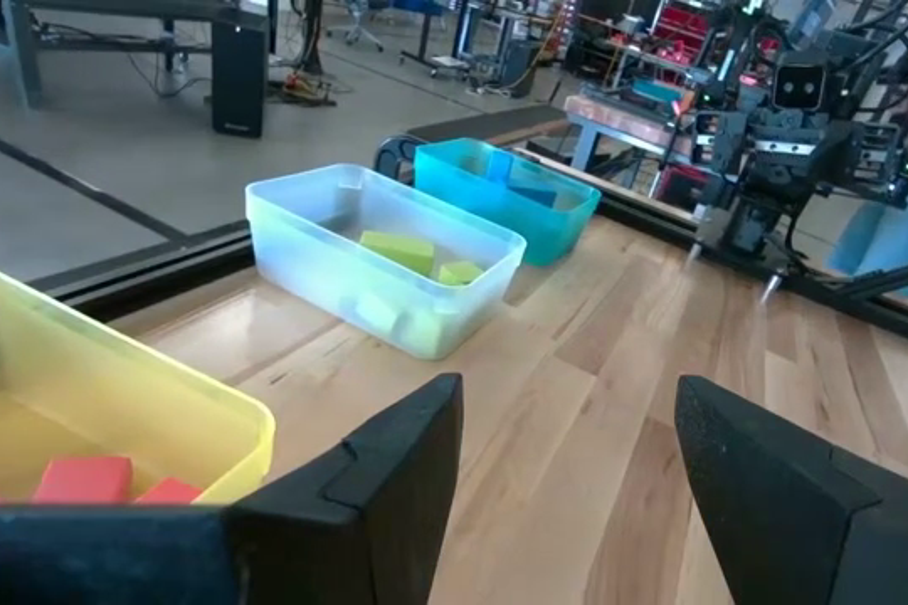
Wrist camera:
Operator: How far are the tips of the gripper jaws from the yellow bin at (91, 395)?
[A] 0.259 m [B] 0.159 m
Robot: A
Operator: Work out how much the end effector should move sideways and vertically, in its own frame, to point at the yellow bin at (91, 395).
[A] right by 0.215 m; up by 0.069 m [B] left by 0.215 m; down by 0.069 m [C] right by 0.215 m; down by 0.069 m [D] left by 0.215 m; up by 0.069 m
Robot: B
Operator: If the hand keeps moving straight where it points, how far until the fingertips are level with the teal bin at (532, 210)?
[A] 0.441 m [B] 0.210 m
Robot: A
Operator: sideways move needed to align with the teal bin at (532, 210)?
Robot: Left by 0.010 m.
